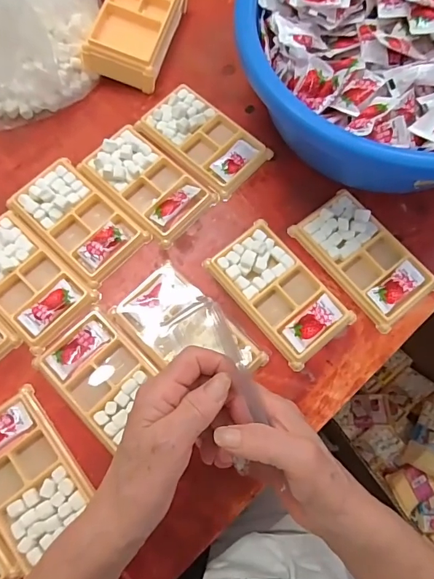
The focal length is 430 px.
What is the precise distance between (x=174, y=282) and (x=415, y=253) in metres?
0.25

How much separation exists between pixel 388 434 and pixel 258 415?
684 mm

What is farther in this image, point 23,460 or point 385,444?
point 385,444

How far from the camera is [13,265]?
419mm

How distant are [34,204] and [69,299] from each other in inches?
4.42

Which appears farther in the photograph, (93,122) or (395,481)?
(395,481)

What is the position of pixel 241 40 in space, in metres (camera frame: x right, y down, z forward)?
(0.022, -0.221, 0.378)

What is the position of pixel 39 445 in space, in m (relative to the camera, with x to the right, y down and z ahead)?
(-0.158, 0.139, 0.379)

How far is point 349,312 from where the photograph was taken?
410 mm

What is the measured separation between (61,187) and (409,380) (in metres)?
0.81

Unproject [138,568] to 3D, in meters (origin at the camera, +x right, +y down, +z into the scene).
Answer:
(-0.064, 0.228, 0.348)

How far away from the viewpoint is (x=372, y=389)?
0.92 metres

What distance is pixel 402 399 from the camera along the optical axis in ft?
2.94

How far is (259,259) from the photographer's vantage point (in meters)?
0.42

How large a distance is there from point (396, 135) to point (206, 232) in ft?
0.65

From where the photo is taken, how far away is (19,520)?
0.35 meters

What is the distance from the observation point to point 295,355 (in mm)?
396

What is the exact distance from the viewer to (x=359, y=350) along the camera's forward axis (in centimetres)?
40.6

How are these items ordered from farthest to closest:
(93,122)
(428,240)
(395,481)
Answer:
(395,481), (93,122), (428,240)

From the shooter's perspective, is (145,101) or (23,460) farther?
(145,101)

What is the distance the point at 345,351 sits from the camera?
1.332 feet

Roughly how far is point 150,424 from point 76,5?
490mm

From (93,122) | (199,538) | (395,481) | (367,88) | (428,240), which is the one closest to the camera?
(199,538)
